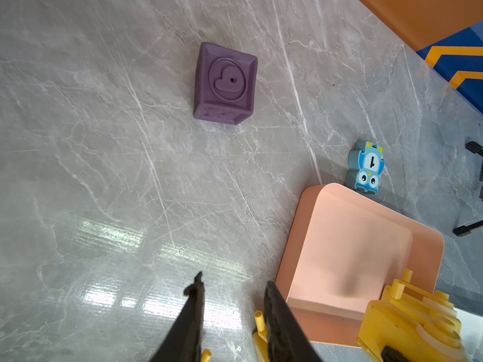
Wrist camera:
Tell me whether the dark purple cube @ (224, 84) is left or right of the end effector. left
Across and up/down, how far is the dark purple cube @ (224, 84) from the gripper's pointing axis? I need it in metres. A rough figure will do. left: 0.01 metres and up: 0.08 metres
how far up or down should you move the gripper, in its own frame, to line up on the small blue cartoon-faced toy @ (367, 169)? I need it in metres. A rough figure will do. down: 0.04 metres
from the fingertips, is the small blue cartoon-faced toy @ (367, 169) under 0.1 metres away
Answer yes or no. no
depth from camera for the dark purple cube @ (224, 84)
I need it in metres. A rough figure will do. ~0.20 metres
